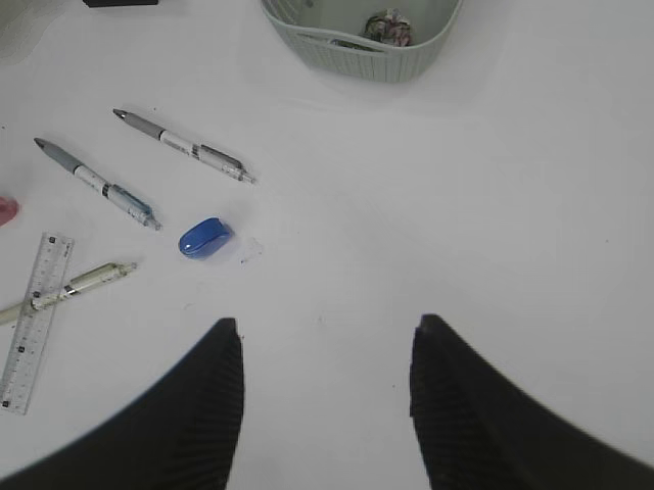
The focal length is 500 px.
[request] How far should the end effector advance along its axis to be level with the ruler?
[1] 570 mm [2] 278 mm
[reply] 2
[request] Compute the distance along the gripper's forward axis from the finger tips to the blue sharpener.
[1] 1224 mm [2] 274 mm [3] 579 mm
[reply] 2
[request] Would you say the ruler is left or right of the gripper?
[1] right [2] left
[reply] 2
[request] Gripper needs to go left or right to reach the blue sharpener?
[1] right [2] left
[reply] 2
